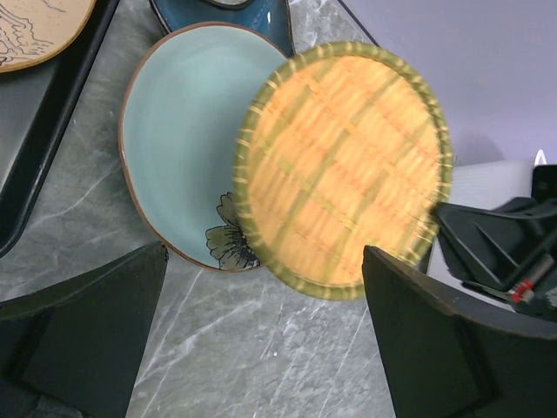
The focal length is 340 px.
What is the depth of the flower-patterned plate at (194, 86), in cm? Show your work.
Physical size ≈ 17.3 cm
Opposite edges: (182, 255), (210, 23)
Size in pixels = √((210 - 182)² + (255 - 23)²) = 234 px
Distance from the camera = focal length × physical size / size in pixels = 340 × 17.3 / 234 = 25.1 cm
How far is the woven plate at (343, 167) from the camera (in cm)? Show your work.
Physical size ≈ 17.6 cm
Opposite edges: (327, 298), (359, 43)
Size in pixels = √((359 - 327)² + (298 - 43)²) = 257 px
Distance from the camera = focal length × physical size / size in pixels = 340 × 17.6 / 257 = 23.3 cm
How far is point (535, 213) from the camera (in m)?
0.28
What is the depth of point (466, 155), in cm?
78.8
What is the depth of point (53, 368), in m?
0.07
